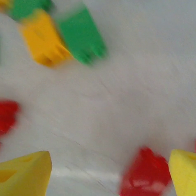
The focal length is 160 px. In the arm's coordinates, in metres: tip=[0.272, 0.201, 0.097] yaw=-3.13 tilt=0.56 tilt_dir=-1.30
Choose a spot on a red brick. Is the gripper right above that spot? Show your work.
Red brick: at (146, 173)
Where the gripper would land: (121, 137)
Error right in the picture ~ 0.024 m
Error up in the picture ~ -0.029 m
Picture right, in the arm's axes = (cos(yaw), sin(yaw)) = (cos(-3.13), sin(-3.13)) = (-1.000, -0.012)
Picture up, in the arm's axes = (-sin(yaw), cos(yaw)) = (0.012, -1.000)
Move = error right * picture right + error up * picture up = 0.024 * (-1.000, -0.012) + (-0.029) * (0.012, -1.000) = (-0.024, 0.029) m
New position = tip + move = (0.272, 0.201) + (-0.024, 0.029) = (0.248, 0.230) m
Distance to move = sqrt((-0.024)**2 + 0.029**2) = 0.038 m
Lined up (within 0.02 m)? 0.038 >= 0.02, so no
